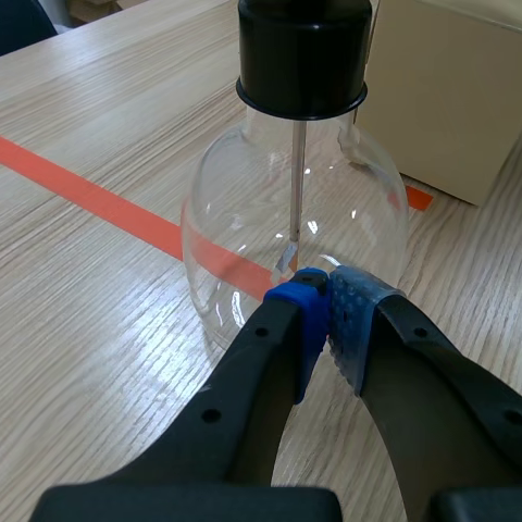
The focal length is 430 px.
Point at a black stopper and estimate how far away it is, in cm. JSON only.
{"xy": [305, 48], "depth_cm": 10.6}
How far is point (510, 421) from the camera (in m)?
0.07
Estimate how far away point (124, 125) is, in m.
0.31
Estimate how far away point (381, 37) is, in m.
0.24
